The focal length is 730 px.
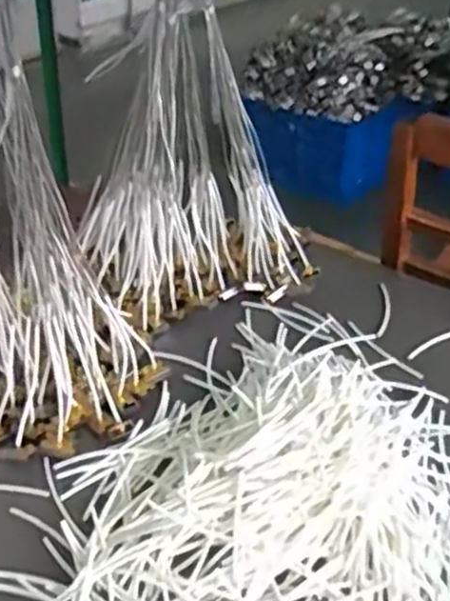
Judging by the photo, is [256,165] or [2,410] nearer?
[2,410]

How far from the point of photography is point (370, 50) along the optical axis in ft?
9.100

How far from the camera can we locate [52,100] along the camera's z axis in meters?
2.468

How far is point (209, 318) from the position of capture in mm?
974

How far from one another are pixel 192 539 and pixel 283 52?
2.368m

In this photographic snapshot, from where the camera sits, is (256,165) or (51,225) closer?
(51,225)

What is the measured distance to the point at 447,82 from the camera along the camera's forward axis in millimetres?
2750

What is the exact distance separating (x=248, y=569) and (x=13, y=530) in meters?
0.227

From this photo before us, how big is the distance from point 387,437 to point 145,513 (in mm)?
261

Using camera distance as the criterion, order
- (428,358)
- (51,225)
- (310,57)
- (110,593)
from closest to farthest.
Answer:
(110,593), (51,225), (428,358), (310,57)

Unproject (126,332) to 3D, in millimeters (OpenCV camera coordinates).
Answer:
(-118, 38, 869)

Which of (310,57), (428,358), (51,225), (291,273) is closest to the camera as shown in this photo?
(51,225)

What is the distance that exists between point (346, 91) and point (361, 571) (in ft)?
7.397

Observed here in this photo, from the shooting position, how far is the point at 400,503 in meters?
0.719

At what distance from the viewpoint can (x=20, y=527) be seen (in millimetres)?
705

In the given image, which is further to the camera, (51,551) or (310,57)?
(310,57)

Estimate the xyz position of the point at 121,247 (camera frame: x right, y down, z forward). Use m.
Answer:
(-0.141, -0.072, 0.985)

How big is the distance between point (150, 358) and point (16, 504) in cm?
24.0

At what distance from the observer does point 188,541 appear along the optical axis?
2.202 ft

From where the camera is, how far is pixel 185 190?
1.023 m

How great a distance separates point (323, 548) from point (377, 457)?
0.367 ft

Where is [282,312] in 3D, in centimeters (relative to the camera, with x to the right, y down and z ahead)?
(7.7, 1.6, 100.0)

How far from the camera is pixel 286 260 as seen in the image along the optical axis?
1.051 metres
